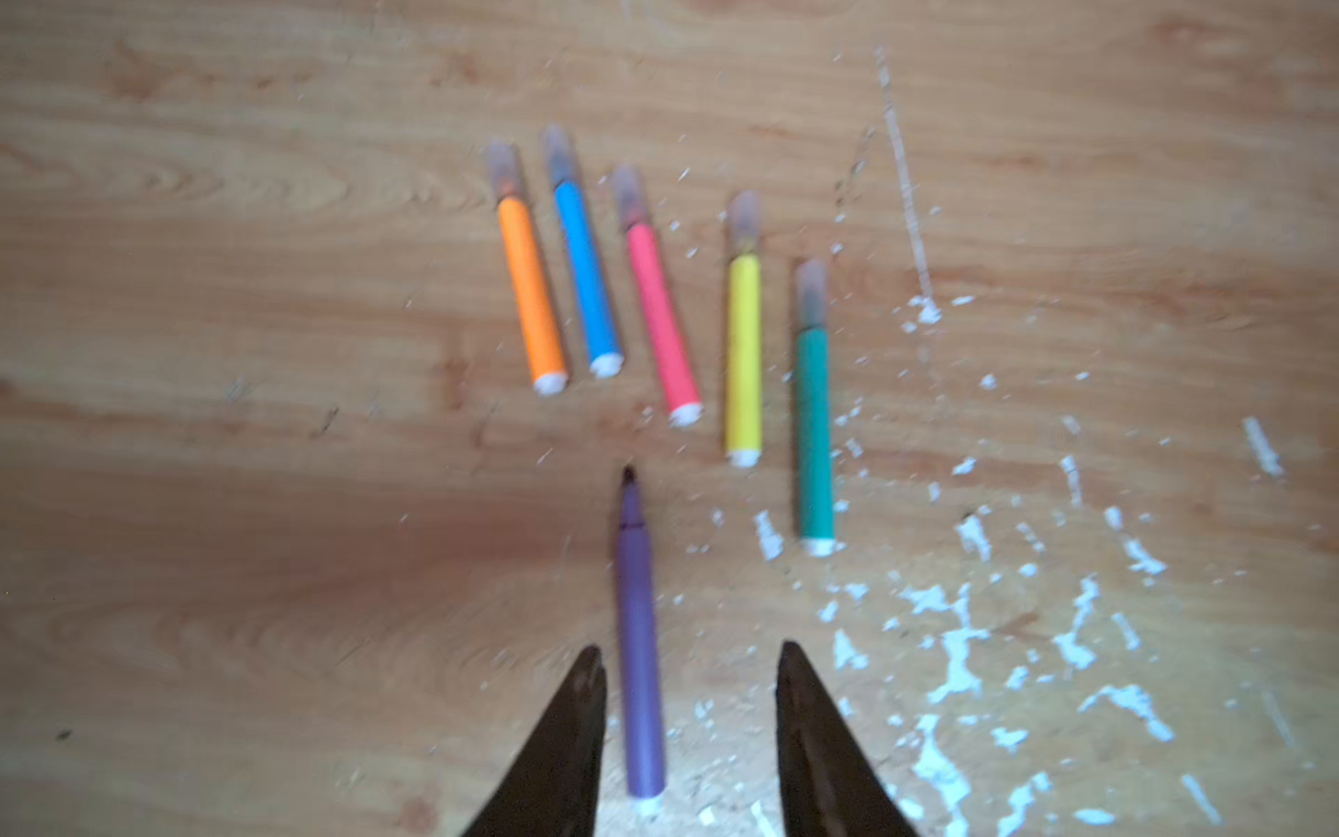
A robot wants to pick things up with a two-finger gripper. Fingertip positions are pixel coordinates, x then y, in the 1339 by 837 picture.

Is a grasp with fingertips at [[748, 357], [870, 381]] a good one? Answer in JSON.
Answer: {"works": false, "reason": "blocked"}

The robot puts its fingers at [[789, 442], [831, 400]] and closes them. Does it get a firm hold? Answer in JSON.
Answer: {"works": false, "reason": "finger_hits_object"}

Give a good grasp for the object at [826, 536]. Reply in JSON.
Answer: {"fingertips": [[774, 393], [845, 399]]}

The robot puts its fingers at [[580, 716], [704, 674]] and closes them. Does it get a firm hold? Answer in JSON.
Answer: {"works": true}

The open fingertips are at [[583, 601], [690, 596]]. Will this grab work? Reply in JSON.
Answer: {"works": true}

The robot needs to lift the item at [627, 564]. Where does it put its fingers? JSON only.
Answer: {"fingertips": [[596, 618], [681, 610]]}

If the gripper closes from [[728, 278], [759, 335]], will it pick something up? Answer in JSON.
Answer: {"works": false, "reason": "too_narrow"}

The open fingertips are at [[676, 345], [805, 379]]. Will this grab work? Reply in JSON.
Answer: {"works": false, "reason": "blocked"}

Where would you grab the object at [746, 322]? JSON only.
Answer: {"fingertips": [[705, 359], [778, 364]]}

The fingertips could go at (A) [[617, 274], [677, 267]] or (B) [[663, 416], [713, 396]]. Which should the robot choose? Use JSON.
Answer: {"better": "A", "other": "off_balance"}

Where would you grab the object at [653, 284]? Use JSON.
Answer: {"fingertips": [[623, 295], [677, 279]]}

